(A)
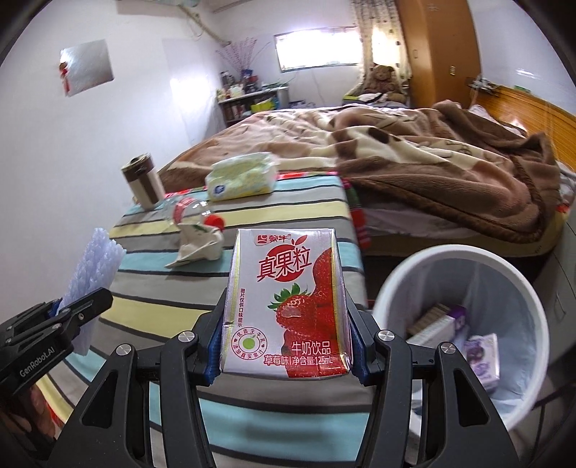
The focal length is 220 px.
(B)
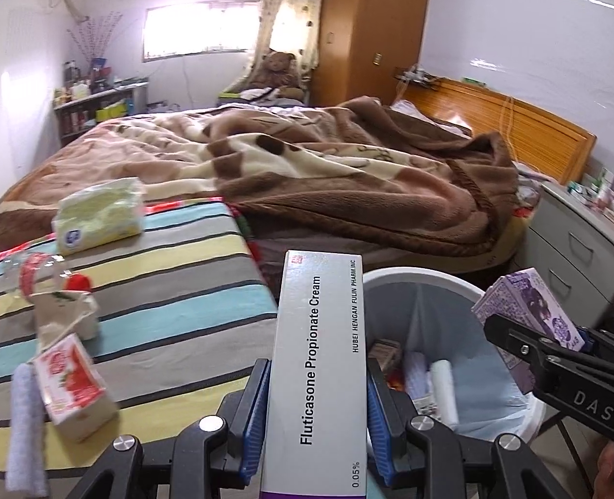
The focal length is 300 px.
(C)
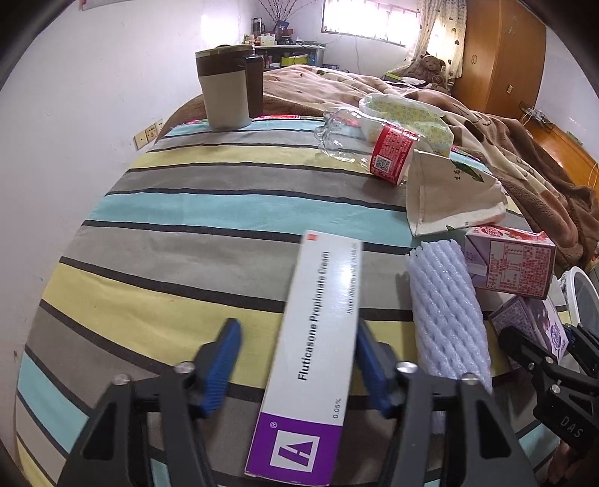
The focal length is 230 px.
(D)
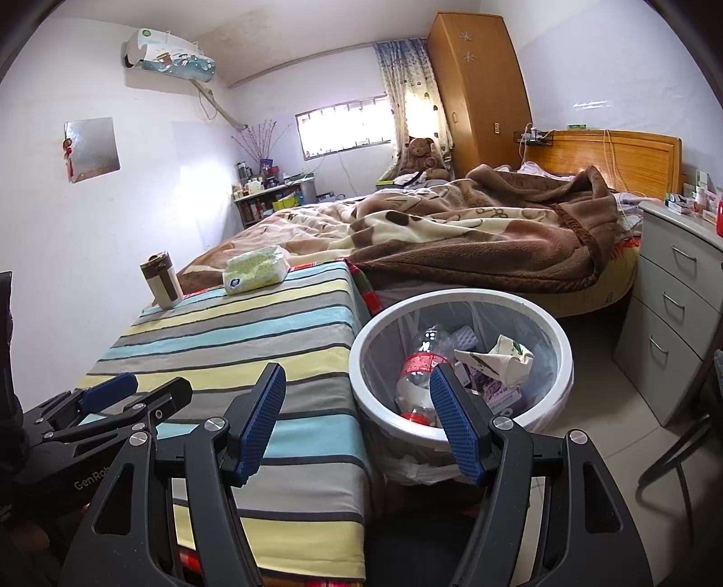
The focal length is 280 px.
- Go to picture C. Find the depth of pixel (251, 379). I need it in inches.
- Approx. 4.1 inches.
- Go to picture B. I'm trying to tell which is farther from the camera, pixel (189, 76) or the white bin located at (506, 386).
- Pixel (189, 76).
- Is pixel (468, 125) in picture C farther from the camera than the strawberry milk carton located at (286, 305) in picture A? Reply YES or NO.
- YES.
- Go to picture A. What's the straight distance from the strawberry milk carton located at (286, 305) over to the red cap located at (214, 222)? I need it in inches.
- Approx. 9.7 inches.
